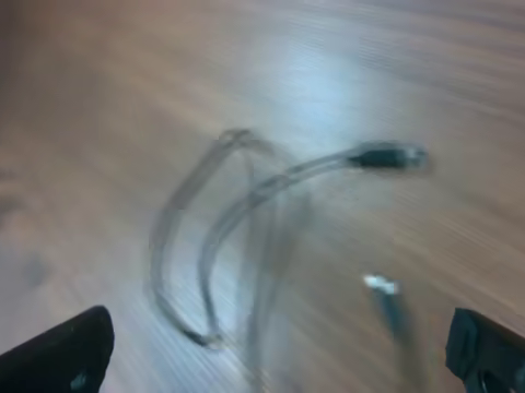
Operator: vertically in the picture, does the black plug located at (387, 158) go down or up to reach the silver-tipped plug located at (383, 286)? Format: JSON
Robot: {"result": "down"}
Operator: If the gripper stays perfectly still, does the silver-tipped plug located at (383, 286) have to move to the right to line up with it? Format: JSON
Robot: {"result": false}
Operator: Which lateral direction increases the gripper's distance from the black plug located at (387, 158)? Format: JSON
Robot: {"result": "left"}
